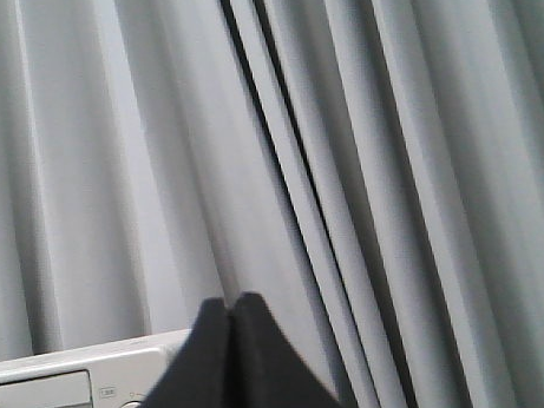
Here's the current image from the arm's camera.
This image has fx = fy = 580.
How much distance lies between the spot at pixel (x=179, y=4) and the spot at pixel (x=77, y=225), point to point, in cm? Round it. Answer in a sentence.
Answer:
The distance of the spot at pixel (x=179, y=4) from the spot at pixel (x=77, y=225) is about 34 centimetres.
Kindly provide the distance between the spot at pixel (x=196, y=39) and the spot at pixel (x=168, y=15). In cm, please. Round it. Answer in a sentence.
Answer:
Measured point to point, the spot at pixel (x=196, y=39) and the spot at pixel (x=168, y=15) are 6 centimetres apart.
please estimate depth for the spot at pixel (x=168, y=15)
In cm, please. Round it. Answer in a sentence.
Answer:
In this image, the depth of the spot at pixel (x=168, y=15) is roughly 81 centimetres.
